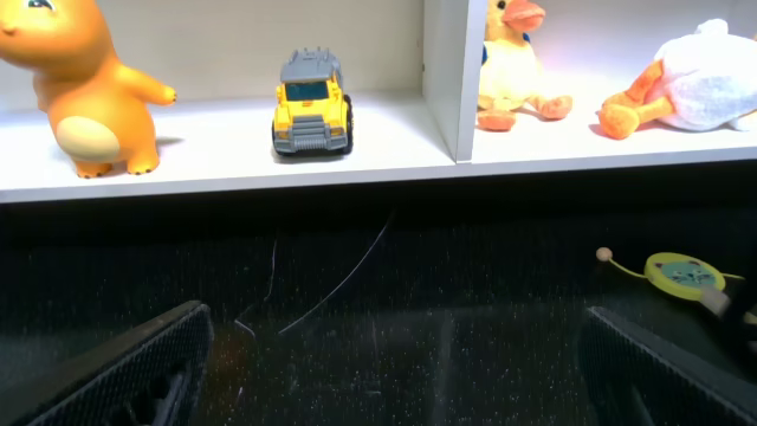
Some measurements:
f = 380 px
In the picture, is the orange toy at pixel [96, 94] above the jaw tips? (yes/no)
Yes.

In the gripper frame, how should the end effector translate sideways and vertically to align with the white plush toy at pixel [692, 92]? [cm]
Move the gripper 23.7 cm to the right and 2.6 cm up.

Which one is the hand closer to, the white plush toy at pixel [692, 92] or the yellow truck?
It would be the yellow truck.

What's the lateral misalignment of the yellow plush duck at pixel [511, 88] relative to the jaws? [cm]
Estimate: 11.3 cm to the right.

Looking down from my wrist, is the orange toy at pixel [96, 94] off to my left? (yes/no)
yes

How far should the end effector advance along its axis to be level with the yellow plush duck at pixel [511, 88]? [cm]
31.2 cm ahead.

